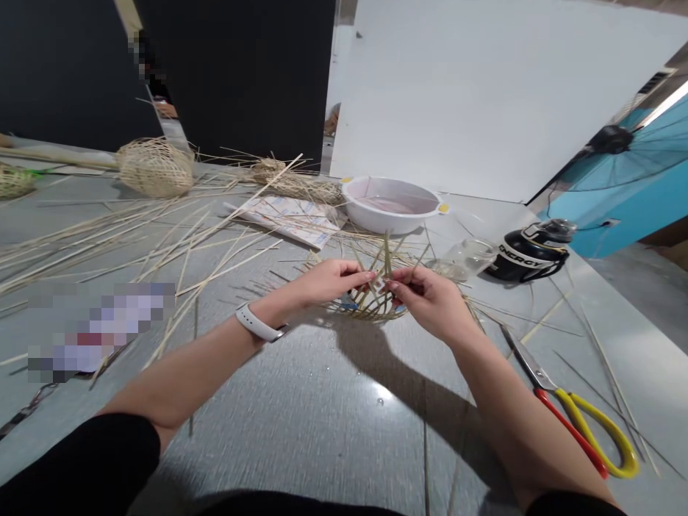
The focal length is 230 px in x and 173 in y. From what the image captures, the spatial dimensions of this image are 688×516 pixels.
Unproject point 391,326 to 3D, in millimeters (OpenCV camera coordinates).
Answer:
(84, 159, 413)

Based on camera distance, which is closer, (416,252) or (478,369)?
(478,369)

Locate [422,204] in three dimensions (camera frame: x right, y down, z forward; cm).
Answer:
(24.0, -21.9, 71.4)

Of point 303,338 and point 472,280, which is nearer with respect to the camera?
point 303,338

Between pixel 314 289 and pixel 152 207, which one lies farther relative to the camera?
pixel 152 207

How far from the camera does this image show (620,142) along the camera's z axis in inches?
55.79

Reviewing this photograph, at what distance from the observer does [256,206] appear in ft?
2.122

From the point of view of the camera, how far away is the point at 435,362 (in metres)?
0.376

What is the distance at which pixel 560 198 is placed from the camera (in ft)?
6.291

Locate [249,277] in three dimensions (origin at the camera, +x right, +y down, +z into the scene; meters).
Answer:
(-0.186, 0.051, 0.451)

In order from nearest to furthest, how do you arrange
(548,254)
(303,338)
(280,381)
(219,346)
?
(219,346)
(280,381)
(303,338)
(548,254)

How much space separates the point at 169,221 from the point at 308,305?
1.729ft

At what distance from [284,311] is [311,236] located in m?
0.356

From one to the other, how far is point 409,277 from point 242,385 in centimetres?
29.1

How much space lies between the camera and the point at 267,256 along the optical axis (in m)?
0.504

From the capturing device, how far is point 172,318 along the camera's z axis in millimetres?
366

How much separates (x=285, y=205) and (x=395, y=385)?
24.10 inches

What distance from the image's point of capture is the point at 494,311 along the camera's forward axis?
18.80 inches

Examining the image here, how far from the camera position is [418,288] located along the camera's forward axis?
302mm

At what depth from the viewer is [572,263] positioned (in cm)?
67.4

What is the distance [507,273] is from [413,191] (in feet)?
1.247

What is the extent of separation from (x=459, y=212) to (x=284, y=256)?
0.708 metres

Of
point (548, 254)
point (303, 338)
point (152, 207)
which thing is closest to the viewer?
point (303, 338)
